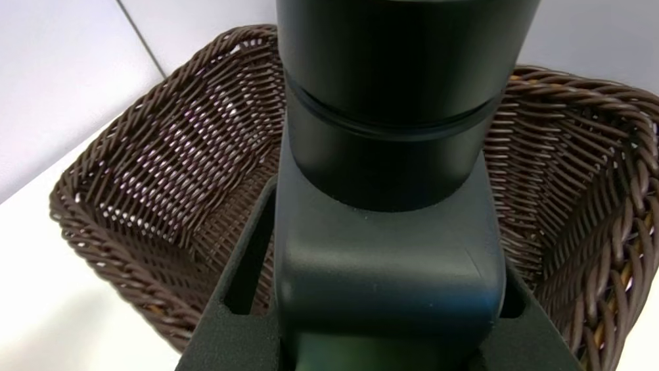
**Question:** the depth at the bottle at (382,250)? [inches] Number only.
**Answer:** 2.5

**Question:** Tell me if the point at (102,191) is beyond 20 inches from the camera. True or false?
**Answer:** False

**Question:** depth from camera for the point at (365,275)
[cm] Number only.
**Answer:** 6.3

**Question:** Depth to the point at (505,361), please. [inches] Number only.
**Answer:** 2.9

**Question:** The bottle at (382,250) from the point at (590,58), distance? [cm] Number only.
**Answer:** 18.4

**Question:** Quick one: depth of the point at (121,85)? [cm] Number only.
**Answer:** 50.7

